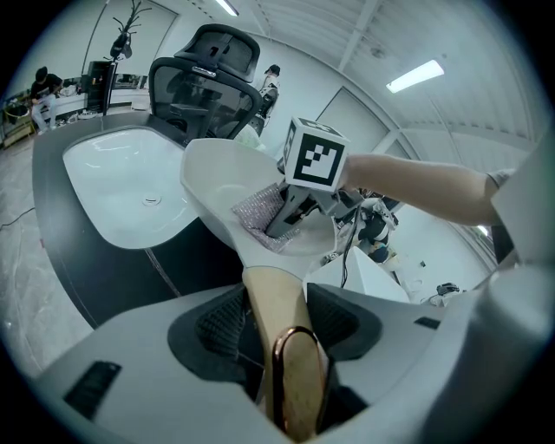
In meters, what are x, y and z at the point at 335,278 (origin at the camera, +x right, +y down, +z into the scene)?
(0.503, 0.500, 1.015)

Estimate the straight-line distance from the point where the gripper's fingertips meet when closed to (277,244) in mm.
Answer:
147

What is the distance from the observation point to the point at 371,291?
719 millimetres

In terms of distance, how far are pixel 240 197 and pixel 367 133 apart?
381.5cm

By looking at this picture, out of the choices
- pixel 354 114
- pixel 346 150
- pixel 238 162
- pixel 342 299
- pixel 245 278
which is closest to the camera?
pixel 342 299

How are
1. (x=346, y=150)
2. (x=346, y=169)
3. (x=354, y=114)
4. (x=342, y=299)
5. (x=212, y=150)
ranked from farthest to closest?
(x=354, y=114), (x=212, y=150), (x=346, y=169), (x=346, y=150), (x=342, y=299)

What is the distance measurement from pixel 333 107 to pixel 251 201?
11.893ft

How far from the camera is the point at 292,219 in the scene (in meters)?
0.210

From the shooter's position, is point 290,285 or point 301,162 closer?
point 290,285

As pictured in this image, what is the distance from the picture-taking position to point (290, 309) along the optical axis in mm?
82

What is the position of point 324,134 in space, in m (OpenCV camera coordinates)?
(0.052, -0.092, 0.121)

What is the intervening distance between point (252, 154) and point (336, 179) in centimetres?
24.1

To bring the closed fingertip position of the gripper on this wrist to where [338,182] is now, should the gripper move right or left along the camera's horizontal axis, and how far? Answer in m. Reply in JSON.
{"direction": "right", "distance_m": 0.085}

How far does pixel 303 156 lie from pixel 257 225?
147 mm

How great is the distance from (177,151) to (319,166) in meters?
0.424

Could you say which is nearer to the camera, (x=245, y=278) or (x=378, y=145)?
(x=245, y=278)

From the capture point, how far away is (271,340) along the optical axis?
65 millimetres

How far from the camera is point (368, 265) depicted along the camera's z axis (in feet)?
3.152

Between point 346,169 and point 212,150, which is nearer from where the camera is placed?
point 346,169

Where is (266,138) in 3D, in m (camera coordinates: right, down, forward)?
(-0.247, -2.066, 2.951)

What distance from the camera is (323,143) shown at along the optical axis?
0.126 m

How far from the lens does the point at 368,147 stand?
8.735 feet

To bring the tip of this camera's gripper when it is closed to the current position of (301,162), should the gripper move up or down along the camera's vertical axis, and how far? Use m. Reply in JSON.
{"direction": "up", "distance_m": 0.119}

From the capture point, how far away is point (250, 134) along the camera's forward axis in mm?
781

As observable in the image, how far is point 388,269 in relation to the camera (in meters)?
2.463

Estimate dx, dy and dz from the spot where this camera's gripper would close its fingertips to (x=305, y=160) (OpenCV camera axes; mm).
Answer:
(25, -121, 27)

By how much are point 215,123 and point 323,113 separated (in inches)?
124.70
